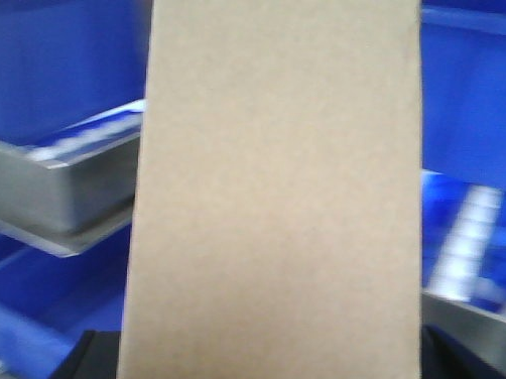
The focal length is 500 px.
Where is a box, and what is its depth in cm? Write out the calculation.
Position in the image: (268, 232)
Edge pixels: (131, 241), (419, 242)
Apparent size = √((419 - 131)² + (242 - 241)²) = 288 px
True size ≈ 4.8 cm
Depth = focal length · true size / apparent size = 500 · 4.8 / 288 = 8.3 cm
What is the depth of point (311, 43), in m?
0.086
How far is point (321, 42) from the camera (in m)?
0.087
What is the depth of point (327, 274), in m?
0.082
